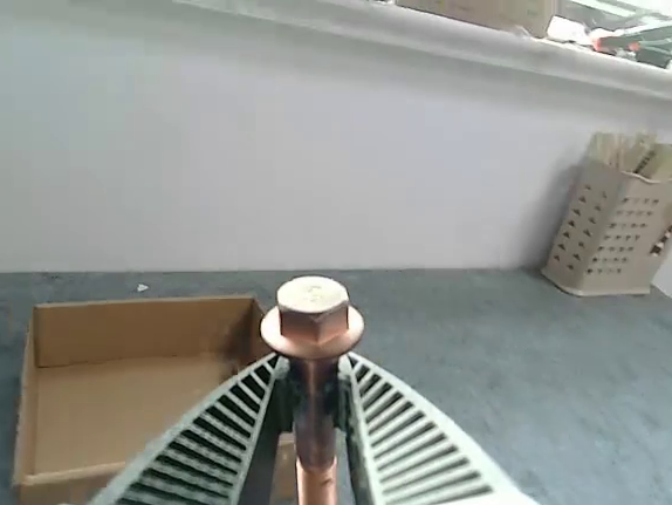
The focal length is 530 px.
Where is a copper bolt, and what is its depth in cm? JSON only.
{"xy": [312, 327], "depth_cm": 11.1}
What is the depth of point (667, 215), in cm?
62.5
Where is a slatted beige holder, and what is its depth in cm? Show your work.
Position in the image: (624, 222)
Edge pixels: (597, 294), (643, 177)
Apparent span = sqrt((643 - 597)^2 + (294 - 177)^2) = 126 px
Real span ≈ 15.1 cm
Distance from the camera = focal length * real span / apparent span = 530 * 15.1 / 126 = 63.5 cm
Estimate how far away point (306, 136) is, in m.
0.494
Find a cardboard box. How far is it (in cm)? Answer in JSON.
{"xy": [116, 369], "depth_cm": 37.9}
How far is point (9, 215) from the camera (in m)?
0.440
